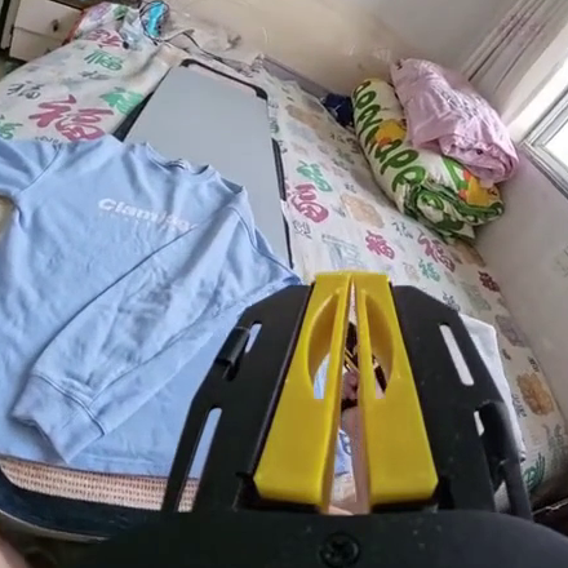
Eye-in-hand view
Q: which is deeper the point at (227, 273) or the point at (412, 123)
A: The point at (412, 123)
Q: The point at (523, 54) is further than the point at (563, 40) by how much, in m?
A: ~0.39m
Q: Work out how far the point at (509, 205) is from the camera's viewpoint. Report lengths in m.
A: ~2.59m
Q: How far back from the lens is the point at (491, 61), in m?
A: ~2.89m
Q: What depth would a depth sensor at the camera report for the point at (118, 76), in m?
A: ~1.84m
